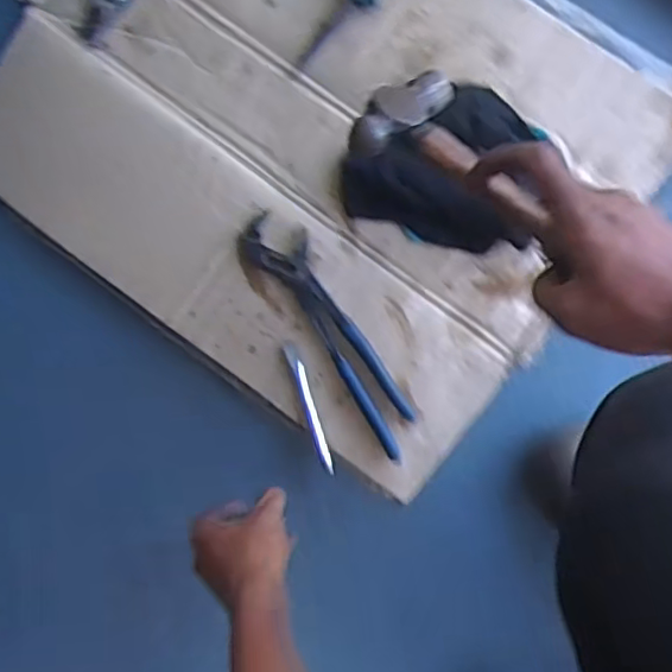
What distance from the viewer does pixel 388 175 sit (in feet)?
2.133

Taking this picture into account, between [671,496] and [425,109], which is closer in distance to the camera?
[671,496]

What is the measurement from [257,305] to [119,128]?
0.225m

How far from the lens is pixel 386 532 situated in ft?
2.251

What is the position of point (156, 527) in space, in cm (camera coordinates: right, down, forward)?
(-18.8, 20.0, 74.2)

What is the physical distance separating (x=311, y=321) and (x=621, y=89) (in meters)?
0.349

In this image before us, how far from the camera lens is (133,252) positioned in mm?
700

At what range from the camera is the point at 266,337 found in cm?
69.3

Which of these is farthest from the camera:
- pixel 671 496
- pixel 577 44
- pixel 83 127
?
pixel 83 127

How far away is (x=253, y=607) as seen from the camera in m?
0.490

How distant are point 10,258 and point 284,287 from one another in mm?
342

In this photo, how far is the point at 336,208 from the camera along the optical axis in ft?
2.249

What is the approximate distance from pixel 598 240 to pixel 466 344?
276 millimetres

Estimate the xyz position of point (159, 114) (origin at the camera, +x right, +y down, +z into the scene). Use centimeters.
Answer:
(-17.4, -21.8, 70.0)

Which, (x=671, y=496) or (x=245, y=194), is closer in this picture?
(x=671, y=496)

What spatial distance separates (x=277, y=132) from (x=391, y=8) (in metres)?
0.156

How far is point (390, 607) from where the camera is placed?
2.234 feet

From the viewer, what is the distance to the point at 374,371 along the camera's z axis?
2.212 feet

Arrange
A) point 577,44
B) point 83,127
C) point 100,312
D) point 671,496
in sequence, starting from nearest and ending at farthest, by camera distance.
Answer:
1. point 671,496
2. point 577,44
3. point 83,127
4. point 100,312

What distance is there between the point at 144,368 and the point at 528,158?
52.1 cm

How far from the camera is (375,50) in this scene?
0.675 metres

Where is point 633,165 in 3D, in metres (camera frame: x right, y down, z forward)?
(0.268, -0.153, 0.639)
